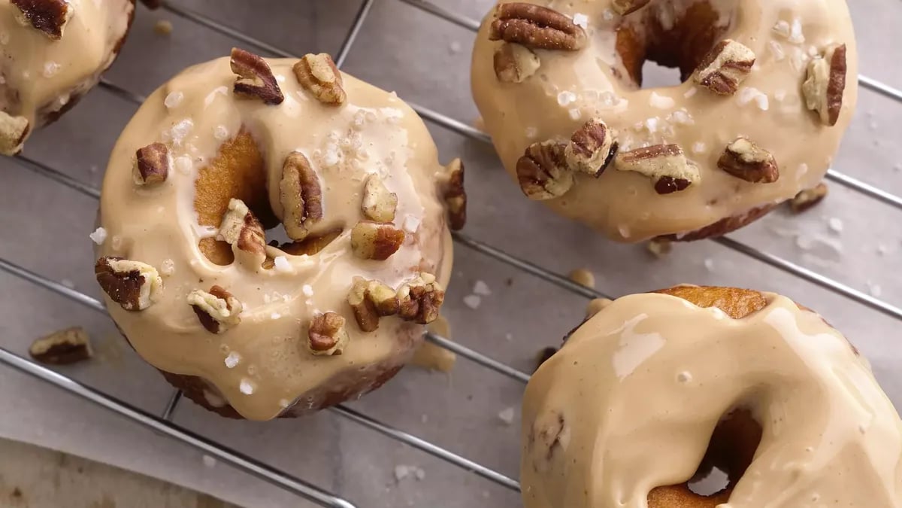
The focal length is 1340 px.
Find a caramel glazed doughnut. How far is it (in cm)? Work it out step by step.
Pixel: (252, 187)
Endpoints: (213, 409), (333, 65)
Apparent size = sqrt((333 - 213)**2 + (409 - 65)**2) = 364 px
True size ~ 8.4 cm
Depth = focal length * true size / apparent size = 1340 * 8.4 / 364 = 30.9 cm
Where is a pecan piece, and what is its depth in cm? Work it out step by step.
Pixel: (299, 196)
Endpoints: (298, 152), (301, 238)
Apparent size = sqrt((301 - 298)**2 + (238 - 152)**2) = 86 px
True size ~ 2.0 cm
Depth = focal length * true size / apparent size = 1340 * 2.0 / 86 = 31.2 cm
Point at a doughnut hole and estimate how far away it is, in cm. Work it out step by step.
Pixel: (230, 184)
Endpoints: (212, 260), (248, 132)
Apparent size = sqrt((248 - 212)**2 + (260 - 132)**2) = 133 px
True size ~ 3.1 cm
Depth = focal length * true size / apparent size = 1340 * 3.1 / 133 = 31.2 cm
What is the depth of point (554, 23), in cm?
31.6
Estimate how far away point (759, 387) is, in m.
0.29
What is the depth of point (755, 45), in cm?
31.6
